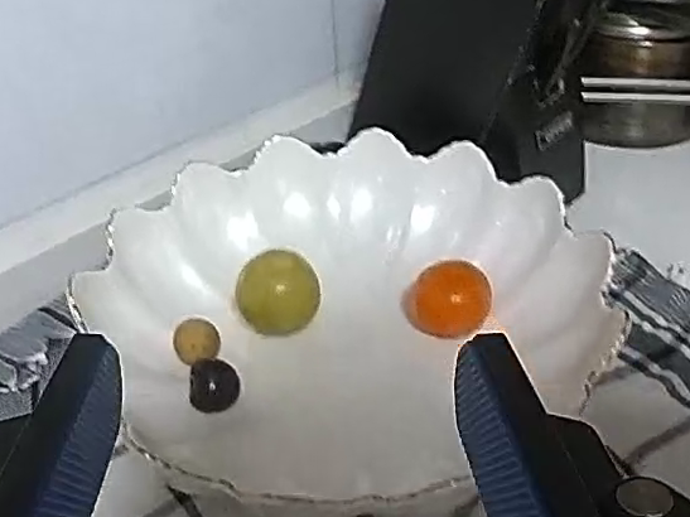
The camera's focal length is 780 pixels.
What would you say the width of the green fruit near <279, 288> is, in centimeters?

The breadth of the green fruit near <279, 288> is about 4.7 centimeters.

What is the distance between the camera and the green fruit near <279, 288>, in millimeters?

The green fruit near <279, 288> appears at a camera distance of 421 millimeters.

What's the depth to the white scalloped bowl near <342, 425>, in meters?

The white scalloped bowl near <342, 425> has a depth from the camera of 0.377 meters.

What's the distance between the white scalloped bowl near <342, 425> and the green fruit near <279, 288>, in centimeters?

The actual distance between the white scalloped bowl near <342, 425> and the green fruit near <279, 288> is close to 8.4 centimeters.

